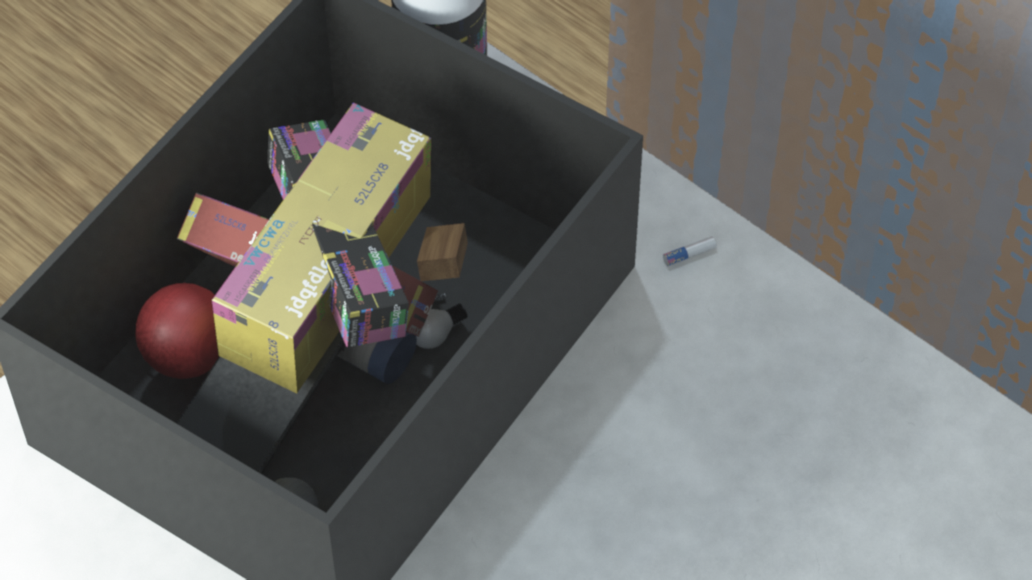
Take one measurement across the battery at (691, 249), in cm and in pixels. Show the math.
True size ~ 4.6 cm
Opposite edges: (663, 260), (715, 241)
Size in pixels = sqrt((715 - 663)**2 + (260 - 241)**2) = 55 px
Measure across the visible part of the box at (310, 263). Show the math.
True size ~ 21.8 cm
Opposite edges: (241, 366), (403, 126)
Size in pixels = sqrt((403 - 241)**2 + (366 - 126)**2) = 290 px
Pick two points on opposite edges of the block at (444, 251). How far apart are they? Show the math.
True size ~ 3.5 cm
Opposite edges: (419, 254), (465, 249)
Size in pixels = sqrt((465 - 419)**2 + (254 - 249)**2) = 46 px
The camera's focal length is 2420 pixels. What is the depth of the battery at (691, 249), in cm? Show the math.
Depth = focal length * true size / size in pixels = 2420 * 4.6 / 55 = 202.4 cm
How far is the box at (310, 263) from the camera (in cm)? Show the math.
Depth = focal length * true size / size in pixels = 2420 * 21.8 / 290 = 181.9 cm
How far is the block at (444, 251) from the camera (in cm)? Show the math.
Depth = focal length * true size / size in pixels = 2420 * 3.5 / 46 = 184.1 cm
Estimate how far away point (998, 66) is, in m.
2.03
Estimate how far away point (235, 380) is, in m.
1.83
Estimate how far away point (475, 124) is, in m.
1.92
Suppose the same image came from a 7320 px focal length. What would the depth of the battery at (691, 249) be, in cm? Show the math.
Depth = focal length * true size / size in pixels = 7320 * 4.6 / 55 = 612.2 cm
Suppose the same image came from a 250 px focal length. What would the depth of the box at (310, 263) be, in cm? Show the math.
Depth = focal length * true size / size in pixels = 250 * 21.8 / 290 = 18.8 cm
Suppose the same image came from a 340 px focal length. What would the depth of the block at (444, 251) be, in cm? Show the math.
Depth = focal length * true size / size in pixels = 340 * 3.5 / 46 = 25.9 cm
